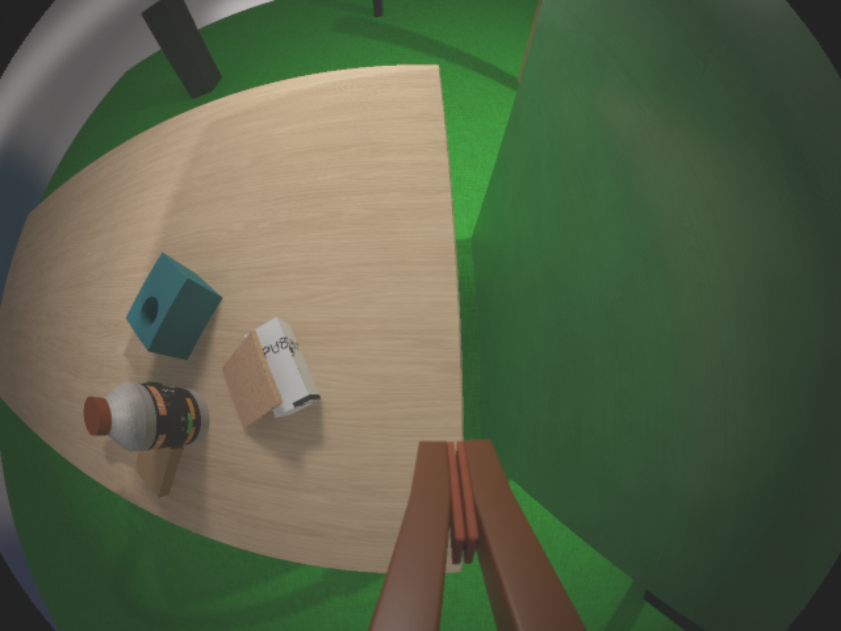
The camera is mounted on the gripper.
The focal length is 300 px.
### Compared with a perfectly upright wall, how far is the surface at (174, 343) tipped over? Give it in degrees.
0°

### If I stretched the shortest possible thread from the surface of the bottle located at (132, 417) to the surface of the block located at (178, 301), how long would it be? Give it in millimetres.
31 millimetres

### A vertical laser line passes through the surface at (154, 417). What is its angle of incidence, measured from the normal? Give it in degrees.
90°

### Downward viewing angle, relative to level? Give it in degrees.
76°

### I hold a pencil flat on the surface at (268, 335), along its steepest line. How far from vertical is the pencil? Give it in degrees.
90°

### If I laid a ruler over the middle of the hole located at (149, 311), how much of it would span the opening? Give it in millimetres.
31 millimetres

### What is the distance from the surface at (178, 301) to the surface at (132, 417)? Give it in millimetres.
115 millimetres

